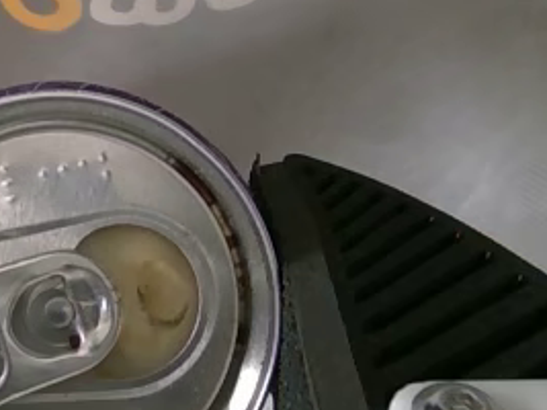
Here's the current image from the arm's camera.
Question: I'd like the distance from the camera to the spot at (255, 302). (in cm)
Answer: 10.1 centimeters

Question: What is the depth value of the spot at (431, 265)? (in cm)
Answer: 9.5 centimeters

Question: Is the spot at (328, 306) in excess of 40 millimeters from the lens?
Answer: Yes

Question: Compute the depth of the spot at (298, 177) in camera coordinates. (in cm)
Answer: 11.3 centimeters

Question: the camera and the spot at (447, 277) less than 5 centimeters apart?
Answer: No

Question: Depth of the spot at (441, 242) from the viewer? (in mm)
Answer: 100 millimeters

